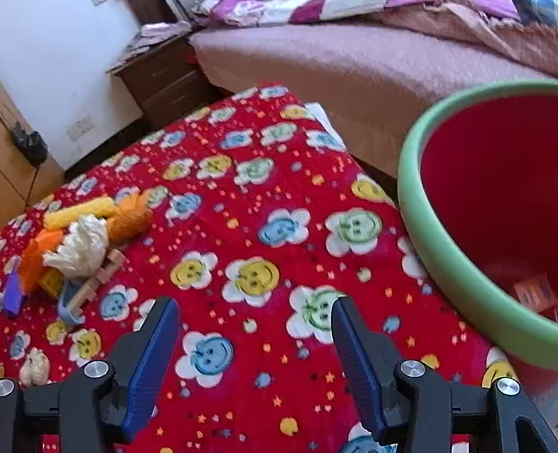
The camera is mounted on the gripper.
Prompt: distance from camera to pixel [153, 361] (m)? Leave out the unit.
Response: 0.083

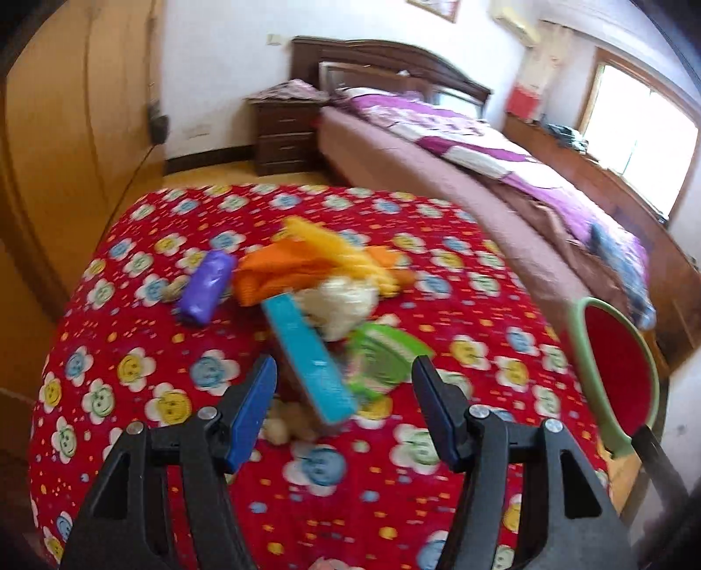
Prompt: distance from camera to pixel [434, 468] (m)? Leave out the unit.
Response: 0.150

